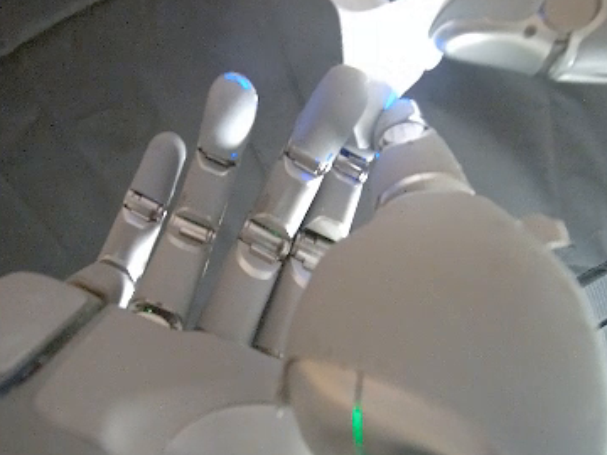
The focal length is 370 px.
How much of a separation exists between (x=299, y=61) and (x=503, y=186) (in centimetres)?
41.3

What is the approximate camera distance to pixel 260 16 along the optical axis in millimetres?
478

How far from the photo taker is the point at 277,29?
1.609 ft

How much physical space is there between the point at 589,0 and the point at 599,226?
0.851 metres

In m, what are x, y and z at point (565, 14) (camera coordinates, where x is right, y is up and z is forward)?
(0.066, 0.050, 0.109)

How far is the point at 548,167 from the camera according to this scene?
2.361ft

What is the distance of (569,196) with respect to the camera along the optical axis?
75.6 cm

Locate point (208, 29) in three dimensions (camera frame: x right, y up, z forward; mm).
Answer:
(-120, 224, 458)

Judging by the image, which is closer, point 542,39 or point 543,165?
point 542,39

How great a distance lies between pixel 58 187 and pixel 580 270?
941mm

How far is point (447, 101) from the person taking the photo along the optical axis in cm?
61.3

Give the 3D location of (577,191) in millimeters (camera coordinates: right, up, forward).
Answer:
(485, 58, 760)

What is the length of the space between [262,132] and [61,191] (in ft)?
0.892

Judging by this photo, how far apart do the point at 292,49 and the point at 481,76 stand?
30.4 centimetres

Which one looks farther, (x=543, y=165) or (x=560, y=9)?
(x=543, y=165)

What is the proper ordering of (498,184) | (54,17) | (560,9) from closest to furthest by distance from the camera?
1. (560,9)
2. (54,17)
3. (498,184)

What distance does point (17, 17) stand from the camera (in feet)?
1.235

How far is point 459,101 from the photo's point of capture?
620 millimetres

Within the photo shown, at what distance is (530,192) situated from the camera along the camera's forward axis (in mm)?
723

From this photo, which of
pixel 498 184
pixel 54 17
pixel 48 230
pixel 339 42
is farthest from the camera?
pixel 498 184

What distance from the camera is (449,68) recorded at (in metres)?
0.599

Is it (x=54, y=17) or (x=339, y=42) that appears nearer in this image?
(x=54, y=17)

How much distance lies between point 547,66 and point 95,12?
45.8 centimetres
